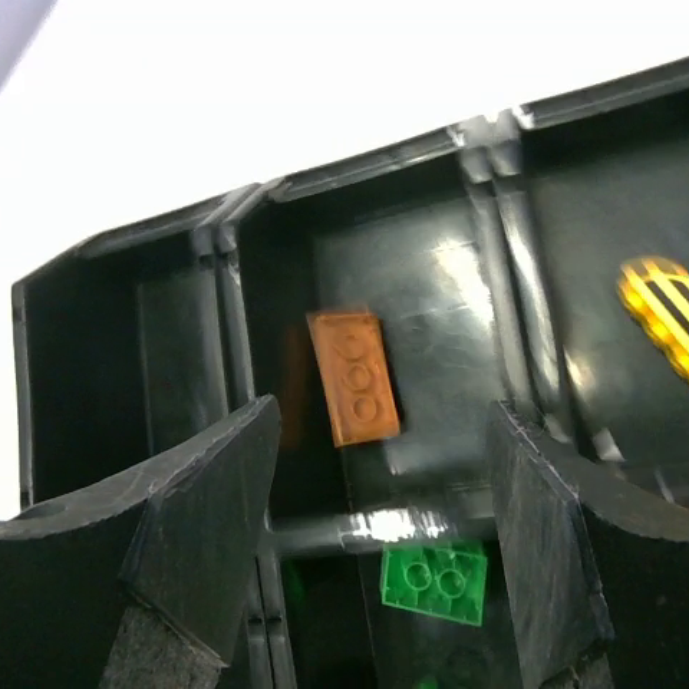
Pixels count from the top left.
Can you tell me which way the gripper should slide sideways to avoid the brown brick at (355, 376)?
right
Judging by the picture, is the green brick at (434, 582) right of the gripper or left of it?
right
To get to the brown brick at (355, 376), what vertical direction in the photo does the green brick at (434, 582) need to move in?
up
